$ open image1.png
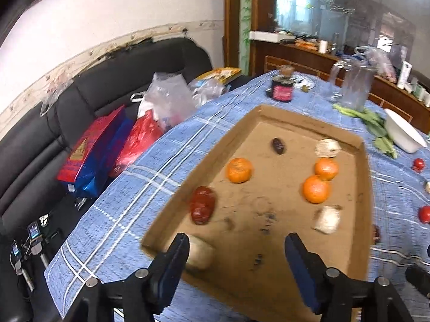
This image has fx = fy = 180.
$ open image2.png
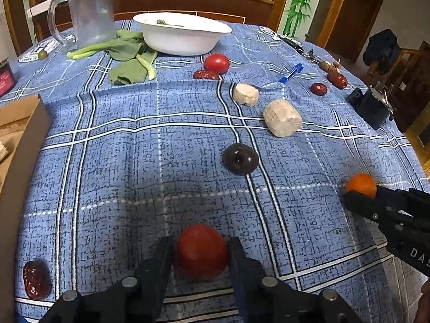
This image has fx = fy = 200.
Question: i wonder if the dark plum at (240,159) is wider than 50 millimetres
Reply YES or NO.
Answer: NO

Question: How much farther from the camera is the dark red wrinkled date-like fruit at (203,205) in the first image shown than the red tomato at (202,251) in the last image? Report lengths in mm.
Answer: 85 millimetres

